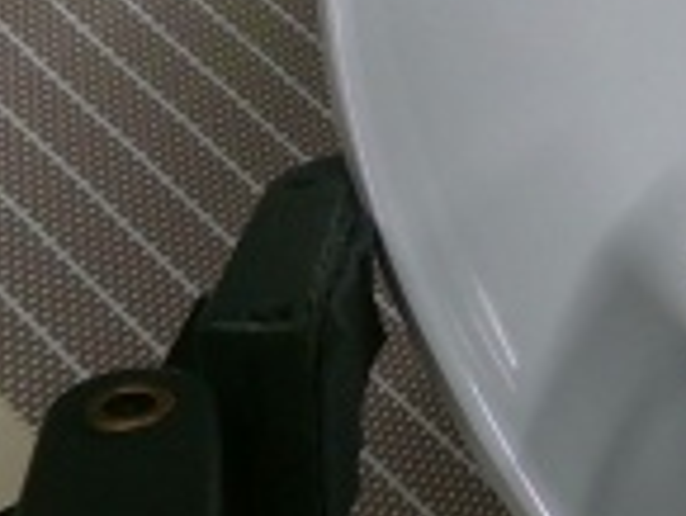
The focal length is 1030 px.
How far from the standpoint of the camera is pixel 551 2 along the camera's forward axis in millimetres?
110

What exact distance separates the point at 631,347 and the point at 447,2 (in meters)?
0.038

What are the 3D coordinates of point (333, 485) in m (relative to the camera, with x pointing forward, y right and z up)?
(0.080, 0.000, -0.017)

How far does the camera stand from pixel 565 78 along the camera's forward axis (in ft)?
0.351

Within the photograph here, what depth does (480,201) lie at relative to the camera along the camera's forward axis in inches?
3.77

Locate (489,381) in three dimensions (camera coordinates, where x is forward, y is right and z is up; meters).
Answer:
(0.090, 0.013, -0.011)

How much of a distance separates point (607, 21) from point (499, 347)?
0.148 feet

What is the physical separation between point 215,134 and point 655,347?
0.143 m

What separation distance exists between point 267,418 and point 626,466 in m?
0.034

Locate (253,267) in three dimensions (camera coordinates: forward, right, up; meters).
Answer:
(0.082, -0.007, -0.001)

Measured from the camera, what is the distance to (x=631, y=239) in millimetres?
103

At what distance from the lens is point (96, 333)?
198mm

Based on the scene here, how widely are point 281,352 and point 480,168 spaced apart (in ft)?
0.106

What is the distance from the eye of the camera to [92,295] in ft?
0.660

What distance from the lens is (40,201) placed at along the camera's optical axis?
0.208 metres

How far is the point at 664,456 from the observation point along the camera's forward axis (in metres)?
0.091

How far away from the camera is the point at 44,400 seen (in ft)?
0.624
